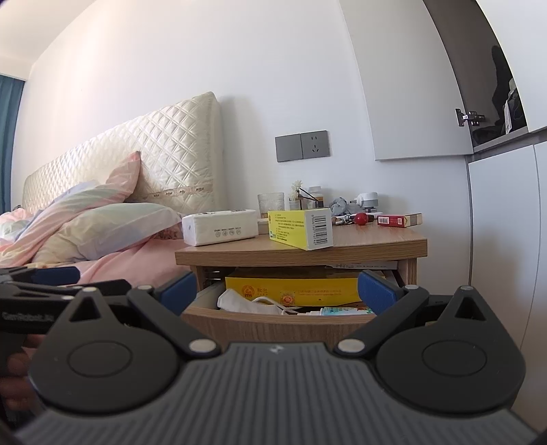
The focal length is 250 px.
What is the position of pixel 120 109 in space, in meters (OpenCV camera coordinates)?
(-0.774, -0.502, 1.003)

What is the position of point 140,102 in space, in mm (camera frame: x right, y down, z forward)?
(-633, -503, 970)

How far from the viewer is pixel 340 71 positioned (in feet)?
2.491

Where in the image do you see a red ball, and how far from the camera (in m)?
(360, 217), 0.556 m

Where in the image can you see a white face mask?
[245, 301]

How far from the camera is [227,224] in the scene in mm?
485

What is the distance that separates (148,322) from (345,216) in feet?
1.982

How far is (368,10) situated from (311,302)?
3.226 feet

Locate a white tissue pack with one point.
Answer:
(220, 226)

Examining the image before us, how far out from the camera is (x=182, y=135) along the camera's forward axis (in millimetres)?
776

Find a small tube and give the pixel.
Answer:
(345, 311)

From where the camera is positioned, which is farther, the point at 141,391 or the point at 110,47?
the point at 110,47

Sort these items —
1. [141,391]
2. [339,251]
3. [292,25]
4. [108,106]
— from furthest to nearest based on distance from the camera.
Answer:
1. [108,106]
2. [292,25]
3. [339,251]
4. [141,391]

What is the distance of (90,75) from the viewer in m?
1.082

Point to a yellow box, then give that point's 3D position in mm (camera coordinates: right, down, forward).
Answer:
[291, 287], at (22, 126, 412)

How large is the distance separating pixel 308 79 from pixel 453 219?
0.680 m

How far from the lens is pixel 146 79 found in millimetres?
960

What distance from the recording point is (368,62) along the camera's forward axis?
709mm

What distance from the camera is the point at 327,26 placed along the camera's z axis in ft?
2.472

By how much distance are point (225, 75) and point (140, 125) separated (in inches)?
15.03

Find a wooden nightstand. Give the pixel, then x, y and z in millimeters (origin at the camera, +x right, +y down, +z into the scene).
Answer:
[376, 245], at (133, 45, 325)

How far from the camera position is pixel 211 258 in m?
0.397

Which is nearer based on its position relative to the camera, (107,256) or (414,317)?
(414,317)
